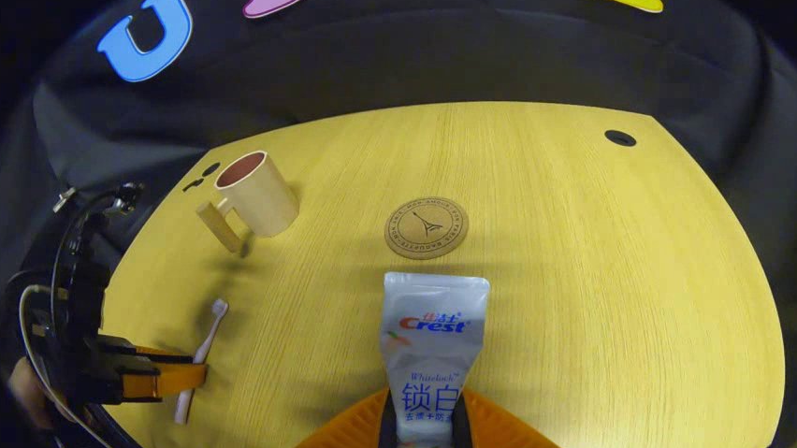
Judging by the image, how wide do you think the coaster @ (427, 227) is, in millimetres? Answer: About 85 mm.
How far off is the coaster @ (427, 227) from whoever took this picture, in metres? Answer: The coaster @ (427, 227) sits about 0.312 m away.
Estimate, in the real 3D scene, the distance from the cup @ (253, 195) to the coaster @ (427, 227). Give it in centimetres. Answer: Close to 20.4 cm.
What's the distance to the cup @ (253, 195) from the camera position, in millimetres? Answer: It's roughly 298 mm from the lens.
